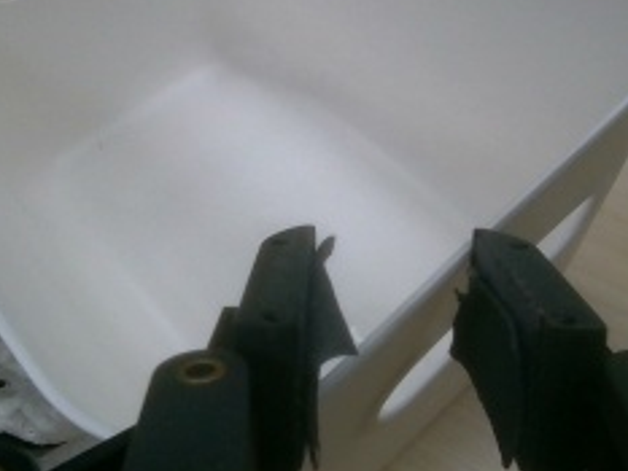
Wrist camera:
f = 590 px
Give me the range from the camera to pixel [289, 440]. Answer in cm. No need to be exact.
about 7 cm

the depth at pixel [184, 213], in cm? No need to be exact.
about 30 cm

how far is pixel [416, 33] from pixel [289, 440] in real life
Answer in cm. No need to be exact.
about 22 cm

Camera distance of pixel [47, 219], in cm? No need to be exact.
about 30 cm

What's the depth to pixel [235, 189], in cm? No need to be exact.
about 30 cm

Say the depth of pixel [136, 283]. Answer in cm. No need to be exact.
about 28 cm

